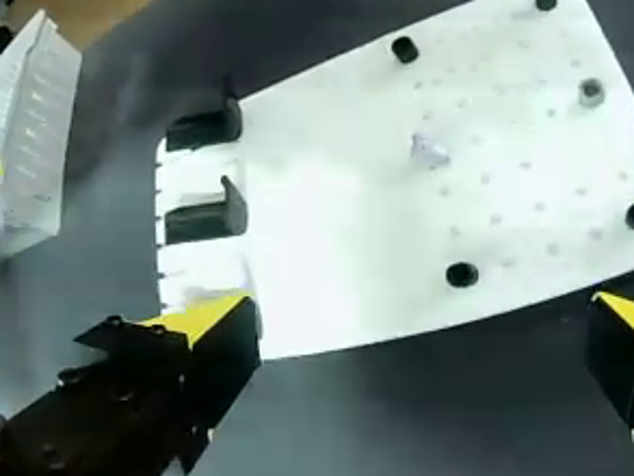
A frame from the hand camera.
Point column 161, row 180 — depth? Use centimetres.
31.6 centimetres
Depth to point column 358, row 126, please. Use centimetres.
23.7 centimetres
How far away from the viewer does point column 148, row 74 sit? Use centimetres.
37.5 centimetres
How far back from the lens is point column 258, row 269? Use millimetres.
256 millimetres
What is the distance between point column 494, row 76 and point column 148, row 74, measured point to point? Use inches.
12.0 inches
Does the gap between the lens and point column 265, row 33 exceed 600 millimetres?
no
